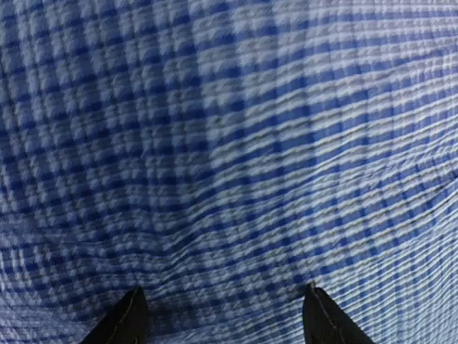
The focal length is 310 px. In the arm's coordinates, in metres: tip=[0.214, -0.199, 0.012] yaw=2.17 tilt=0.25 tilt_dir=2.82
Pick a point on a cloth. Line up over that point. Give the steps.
Cloth: pixel (219, 113)
Spot straight below the gripper: (222, 297)
Gap right in the picture ≈ 0.001 m
Gap up in the picture ≈ 0.062 m
Picture right, in the arm's axes = (cos(yaw), sin(yaw)) = (cos(2.17), sin(2.17)) = (-0.564, 0.826)
Picture up, in the arm's axes = (-sin(yaw), cos(yaw)) = (-0.826, -0.564)
Move = gap right · picture right + gap up · picture up = 0.001 · (-0.564, 0.826) + 0.062 · (-0.826, -0.564) = (-0.052, -0.034) m
New position = tip + move = (0.214, -0.199) + (-0.052, -0.034) = (0.162, -0.233) m
Length of the move = √((-0.052)² + (-0.034)²) = 0.062 m
Lined up before moving (within 0.02 m)? 0.062 ≥ 0.02, so no
